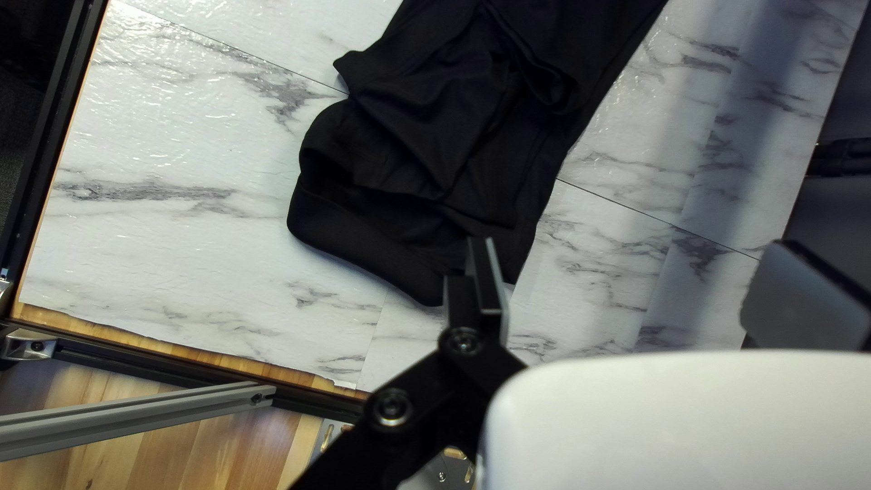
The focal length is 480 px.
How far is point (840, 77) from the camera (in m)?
0.61
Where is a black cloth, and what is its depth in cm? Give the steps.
Location: (482, 79)
Edges: (353, 51), (561, 162)
Span in the image = sqrt((561 - 353)^2 + (162 - 51)^2) = 236 px
True span ≈ 23.5 cm
Distance from the camera = focal length * true span / span in the image = 480 * 23.5 / 236 = 47.8 cm
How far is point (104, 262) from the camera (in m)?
0.42
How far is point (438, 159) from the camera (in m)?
0.45
